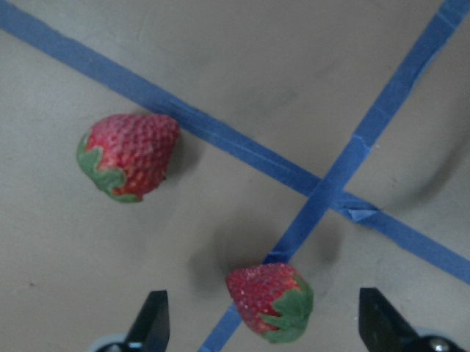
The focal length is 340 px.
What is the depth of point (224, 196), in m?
0.145
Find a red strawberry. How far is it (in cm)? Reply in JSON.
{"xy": [125, 152], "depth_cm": 11.1}
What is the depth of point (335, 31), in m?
0.123
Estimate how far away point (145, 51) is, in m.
0.126
